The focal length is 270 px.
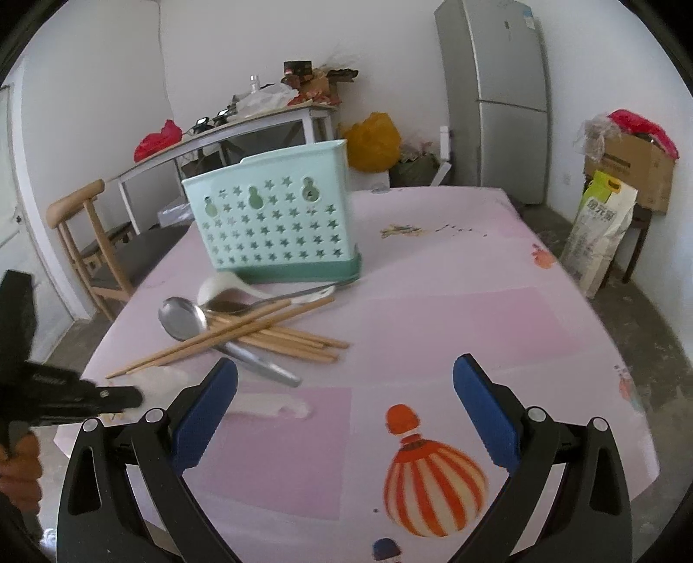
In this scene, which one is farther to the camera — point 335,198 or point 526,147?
point 526,147

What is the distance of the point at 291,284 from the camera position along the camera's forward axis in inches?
11.99

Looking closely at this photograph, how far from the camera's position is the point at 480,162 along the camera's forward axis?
1441 mm

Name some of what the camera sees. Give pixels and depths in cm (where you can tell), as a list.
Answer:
- sack (602, 230)
- cardboard box (628, 169)
- fridge (498, 95): 112.9 cm
- mint utensil holder (277, 221): 26.9 cm
- wooden chair (82, 243)

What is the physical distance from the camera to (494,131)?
128.1 centimetres

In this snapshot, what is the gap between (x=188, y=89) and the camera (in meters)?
1.639

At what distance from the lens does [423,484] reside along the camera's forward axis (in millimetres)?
118

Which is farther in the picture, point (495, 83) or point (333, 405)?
point (495, 83)

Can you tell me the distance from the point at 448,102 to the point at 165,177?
2.399 m

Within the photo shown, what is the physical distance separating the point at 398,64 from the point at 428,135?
0.652 m

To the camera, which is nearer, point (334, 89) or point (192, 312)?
point (192, 312)

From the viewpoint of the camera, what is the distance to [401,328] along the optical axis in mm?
225

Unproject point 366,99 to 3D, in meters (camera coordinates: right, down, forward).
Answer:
(0.182, -1.456, 1.702)

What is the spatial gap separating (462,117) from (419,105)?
0.401m

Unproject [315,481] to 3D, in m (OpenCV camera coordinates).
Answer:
(-0.017, 0.118, 0.129)

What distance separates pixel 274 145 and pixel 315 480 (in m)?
2.090

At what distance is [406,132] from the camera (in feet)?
5.983

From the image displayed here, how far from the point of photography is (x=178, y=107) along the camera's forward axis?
174.3cm
